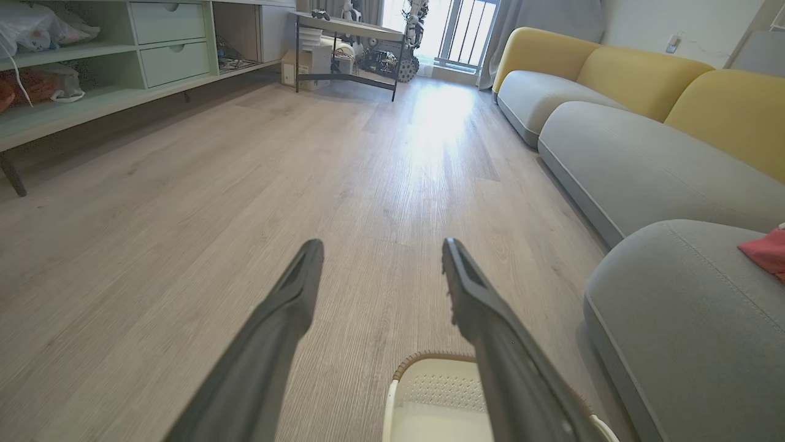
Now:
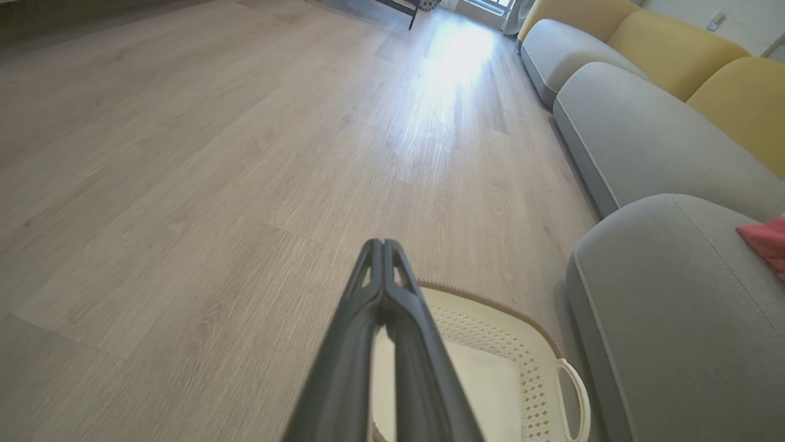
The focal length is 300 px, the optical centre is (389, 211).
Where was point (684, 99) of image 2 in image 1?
[662, 120]
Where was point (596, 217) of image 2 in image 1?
[604, 249]
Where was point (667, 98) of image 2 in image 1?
[645, 122]
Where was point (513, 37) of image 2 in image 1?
[488, 90]
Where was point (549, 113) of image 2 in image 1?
[536, 153]
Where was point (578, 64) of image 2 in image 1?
[553, 106]
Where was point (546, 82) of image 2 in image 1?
[526, 126]
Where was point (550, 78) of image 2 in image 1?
[529, 123]
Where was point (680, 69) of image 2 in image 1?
[650, 92]
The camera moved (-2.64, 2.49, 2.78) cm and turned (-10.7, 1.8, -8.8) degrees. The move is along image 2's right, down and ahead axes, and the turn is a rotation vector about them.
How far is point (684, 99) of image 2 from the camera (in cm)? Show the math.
In image 1: (662, 120)
Lens distortion: too large to triangulate
Depth ≈ 154.8 cm
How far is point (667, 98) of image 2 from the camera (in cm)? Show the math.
In image 1: (645, 122)
Lens distortion: too large to triangulate
Depth ≈ 121.8 cm
